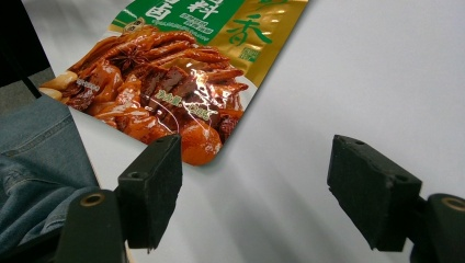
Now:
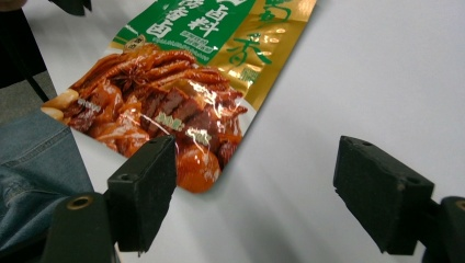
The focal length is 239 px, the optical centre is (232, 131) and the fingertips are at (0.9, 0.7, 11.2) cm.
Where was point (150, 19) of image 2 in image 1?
[149, 2]
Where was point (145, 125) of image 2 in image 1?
[144, 102]
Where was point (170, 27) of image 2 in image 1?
[169, 10]
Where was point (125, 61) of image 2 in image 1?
[124, 43]
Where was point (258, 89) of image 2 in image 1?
[258, 67]
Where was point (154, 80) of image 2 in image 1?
[153, 60]
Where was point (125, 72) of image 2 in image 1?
[124, 53]
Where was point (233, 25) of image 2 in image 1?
[233, 7]
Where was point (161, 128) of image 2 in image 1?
[161, 105]
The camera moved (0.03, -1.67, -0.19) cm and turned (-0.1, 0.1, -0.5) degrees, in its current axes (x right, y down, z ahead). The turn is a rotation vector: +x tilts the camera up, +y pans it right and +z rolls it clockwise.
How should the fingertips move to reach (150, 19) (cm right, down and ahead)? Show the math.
In image 1: (149, 2)
Lens distortion: small
Without the rotation = (149, 2) rotated by (0.1, -0.1, 0.5) degrees = (150, 1)
Parallax in y = 1 - 19 = -18 px
Pixels from centre = 1 - 131 = -130 px
Depth = (focal length * move down - pixels from centre * move ahead) / parallax = (239 * (-1.67) - (-130) * (-0.19)) / (-18) = (-399.13 - 24.7) / (-18) = -423.83 / (-18) = 23.5 cm
Right of the camera = (x - centre x) * depth / focal length = (150 - 232) * 23.5 / 239 = -8.1 cm
Down from the camera = (y - centre y) * depth / focal length = (19 - 131) * 23.5 / 239 = -11.0 cm
From the fingertips = (right, down, depth) - fingertips = (-8.1, -11.0, 23.5) - (0.9, 0.7, 11.2) = (-9.0, -11.7, 12.3) cm
Would closing now pinch that exact spot? no
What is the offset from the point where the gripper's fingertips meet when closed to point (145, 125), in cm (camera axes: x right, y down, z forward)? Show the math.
In image 1: (144, 102)
Lens distortion: small
Without the rotation = (144, 102) rotated by (0.1, -0.1, 0.5) degrees = (144, 101)
Parallax in y = 101 - 125 = -24 px
Pixels from centre = 101 - 131 = -30 px
Depth = (focal length * move down - pixels from centre * move ahead) / parallax = (239 * (-1.67) - (-30) * (-0.19)) / (-24) = (-399.13 - 5.7) / (-24) = -404.83 / (-24) = 16.9 cm
Right of the camera = (x - centre x) * depth / focal length = (145 - 232) * 16.9 / 239 = -6.2 cm
Down from the camera = (y - centre y) * depth / focal length = (125 - 131) * 16.9 / 239 = -0.4 cm
From the fingertips = (right, down, depth) - fingertips = (-6.2, -0.4, 16.9) - (0.9, 0.7, 11.2) = (-7.1, -1.1, 5.7) cm
Would closing now pinch that exact spot? no
